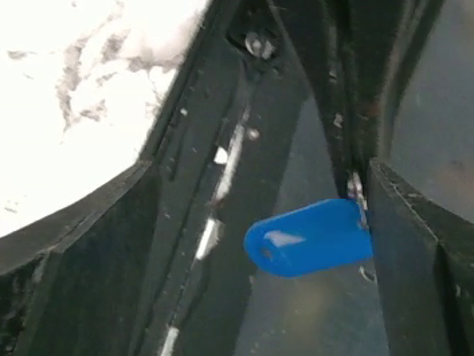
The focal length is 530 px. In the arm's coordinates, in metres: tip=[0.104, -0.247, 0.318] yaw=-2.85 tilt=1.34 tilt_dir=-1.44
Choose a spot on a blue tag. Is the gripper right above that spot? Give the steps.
Blue tag: pixel (317, 237)
Going straight down, the gripper lands at: (38, 272)
Error right in the image ≈ 0.023 m
Error up in the image ≈ -0.015 m, after correcting for the viewing angle (in raw pixels, the point is above the landing spot)
Image right, in the arm's axes = (cos(yaw), sin(yaw)) = (cos(-2.85), sin(-2.85)) = (-0.958, -0.287)
Image up, in the arm's axes = (-sin(yaw), cos(yaw)) = (0.287, -0.958)
Move = error right * image right + error up * image up = 0.023 * (-0.958, -0.287) + (-0.015) * (0.287, -0.958) = (-0.026, 0.008) m
Goal = tip + move = (0.104, -0.247) + (-0.026, 0.008) = (0.078, -0.239) m
Length of the move = sqrt((-0.026)^2 + 0.008^2) = 0.027 m
Lined up (within 0.02 m)? 0.027 >= 0.02, so no
